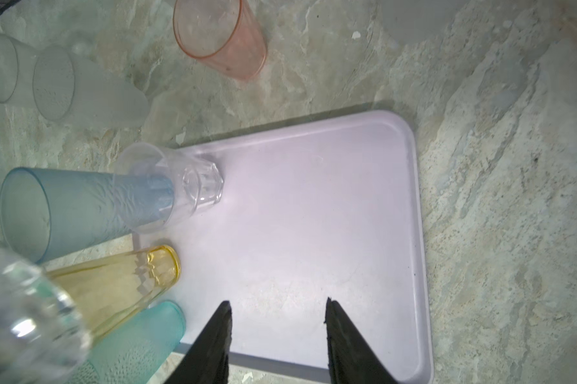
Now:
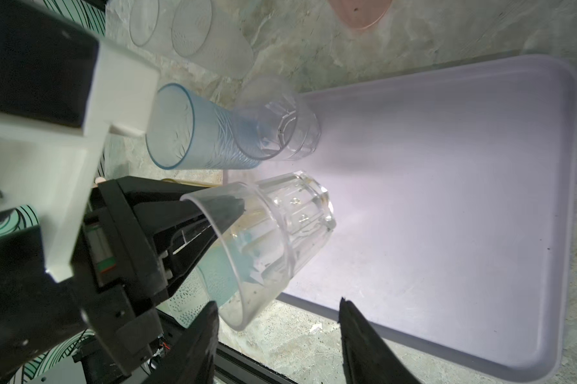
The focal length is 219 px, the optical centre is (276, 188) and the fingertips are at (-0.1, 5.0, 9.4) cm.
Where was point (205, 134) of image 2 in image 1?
[74, 214]
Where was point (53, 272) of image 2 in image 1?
out of view
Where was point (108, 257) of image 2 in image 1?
out of view
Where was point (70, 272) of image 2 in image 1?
out of view
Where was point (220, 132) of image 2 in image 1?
[99, 203]
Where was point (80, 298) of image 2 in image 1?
out of view
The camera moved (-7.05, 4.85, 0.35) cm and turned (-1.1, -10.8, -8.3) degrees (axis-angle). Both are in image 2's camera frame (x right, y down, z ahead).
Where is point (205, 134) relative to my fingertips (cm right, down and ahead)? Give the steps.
Same point in image 1: (74, 214)
Lens distortion: small
With the camera's turn undone = (74, 214) rotated by (1.1, 10.8, 8.3) degrees = (139, 184)
Parallax in x = 139 − 205 = -66 px
Pixels from centre = 139 − 276 = -137 px
Depth = (focal length × move right − pixels from centre × move ahead) ÷ parallax = (219 × (-7.05) − (-137) × 0.35) ÷ (-66) = (-1543.95 − (-47.95)) ÷ (-66) = -1496 ÷ (-66) = 22.7 cm
Right of the camera ≈ -7.5 cm
Down from the camera ≈ -5.2 cm
Offset = (right, down, depth) − fingertips = (-7.5, -5.2, 22.7) − (-0.1, 5.0, 9.4) = (-7.4, -10.2, 13.3) cm
Between the fingers? no
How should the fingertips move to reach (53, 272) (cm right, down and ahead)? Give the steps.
Same point in image 1: out of view, so can't triangulate
Estimated depth ≈ 8.9 cm
Right of the camera ≈ -9.1 cm
Down from the camera ≈ 3.2 cm
Offset = (right, down, depth) − fingertips = (-9.1, 3.2, 8.9) − (-0.1, 5.0, 9.4) = (-9.0, -1.8, -0.5) cm
Between the fingers? no
